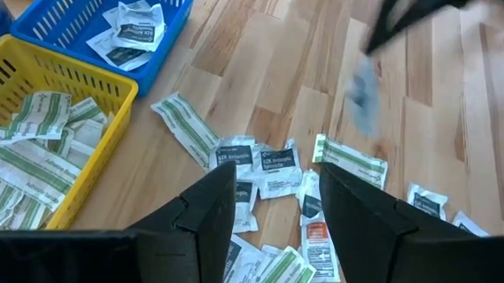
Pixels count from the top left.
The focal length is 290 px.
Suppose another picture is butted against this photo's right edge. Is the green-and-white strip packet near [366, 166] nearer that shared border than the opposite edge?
yes

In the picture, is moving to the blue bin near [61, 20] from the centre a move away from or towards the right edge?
away from

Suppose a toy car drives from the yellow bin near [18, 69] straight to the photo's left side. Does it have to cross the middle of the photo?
no

